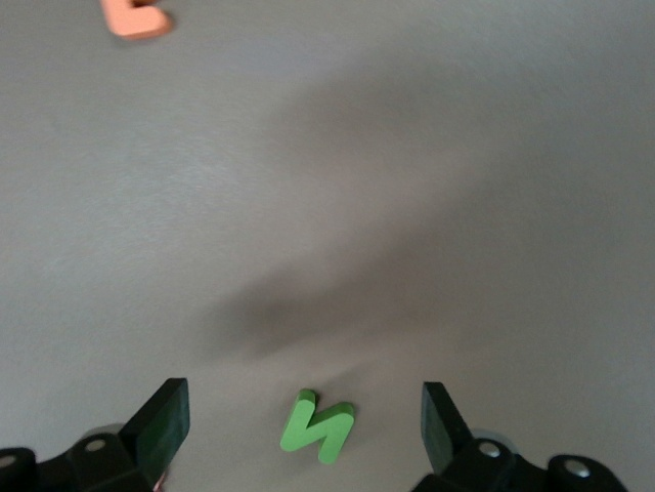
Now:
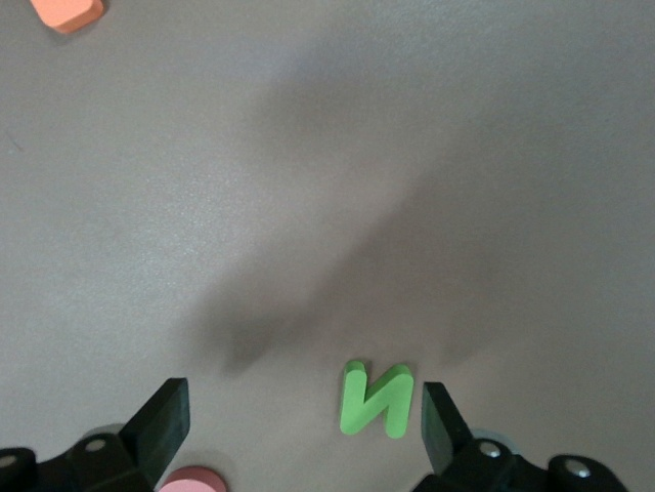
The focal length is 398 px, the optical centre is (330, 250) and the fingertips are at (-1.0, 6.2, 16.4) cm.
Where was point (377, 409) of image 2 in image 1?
[316, 436]
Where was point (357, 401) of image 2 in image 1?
[301, 425]
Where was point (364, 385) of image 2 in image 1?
[310, 414]
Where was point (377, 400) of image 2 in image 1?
[317, 429]
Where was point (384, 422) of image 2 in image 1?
[319, 449]
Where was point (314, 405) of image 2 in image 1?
[262, 419]
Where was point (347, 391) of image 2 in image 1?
[294, 415]
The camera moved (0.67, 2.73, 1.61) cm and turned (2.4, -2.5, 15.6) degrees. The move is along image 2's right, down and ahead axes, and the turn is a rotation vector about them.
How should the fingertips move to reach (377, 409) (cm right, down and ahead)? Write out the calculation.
Match in image 1: (316, 436)
Lens distortion: small
Without the rotation = (316, 436) rotated by (-2.4, 2.5, -15.6) degrees = (387, 451)
Shift in y = 451 - 409 = 42 px
Pixels from centre = 451 - 250 = 201 px
Depth = (focal length × move down - pixels from centre × move ahead) / shift = (398 × 2.73 - 201 × 1.61) / 42 = (1086.54 - 323.61) / 42 = 762.93 / 42 = 18.2 cm
Right of the camera = (x - centre x) × depth / focal length = (377 - 330) × 18.2 / 398 = 2.1 cm
Down from the camera = (y - centre y) × depth / focal length = (409 - 250) × 18.2 / 398 = 7.3 cm
From the fingertips = (right, down, depth) - fingertips = (2.1, 7.3, 18.2) - (-1.0, 6.2, 16.4) = (3.1, 1.1, 1.8) cm
Between the fingers? no
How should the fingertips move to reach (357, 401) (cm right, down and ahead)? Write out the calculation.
Match in image 1: (301, 425)
Lens distortion: small
Without the rotation = (301, 425) rotated by (-2.4, 2.5, -15.6) degrees = (369, 444)
Shift in y = 444 - 401 = 43 px
Pixels from centre = 444 - 250 = 194 px
Depth = (focal length × move down - pixels from centre × move ahead) / shift = (398 × 2.73 - 194 × 1.61) / 43 = (1086.54 - 312.34) / 43 = 774.2 / 43 = 18.0 cm
Right of the camera = (x - centre x) × depth / focal length = (357 - 330) × 18.0 / 398 = 1.2 cm
Down from the camera = (y - centre y) × depth / focal length = (401 - 250) × 18.0 / 398 = 6.8 cm
From the fingertips = (right, down, depth) - fingertips = (1.2, 6.8, 18.0) - (-1.0, 6.2, 16.4) = (2.2, 0.6, 1.6) cm
Between the fingers? no
